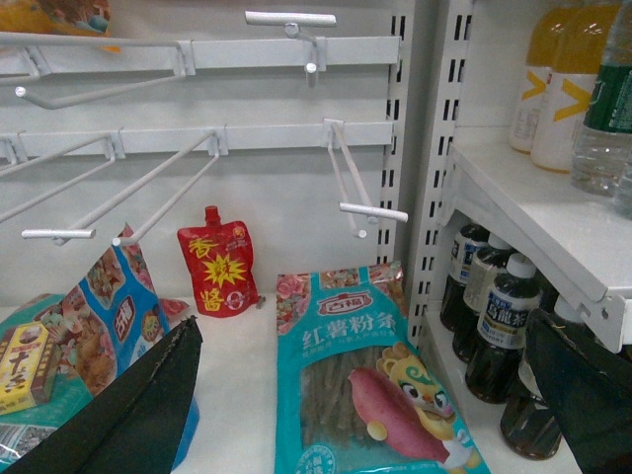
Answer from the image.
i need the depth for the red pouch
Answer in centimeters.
57.2

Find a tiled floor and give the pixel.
tiled floor not found

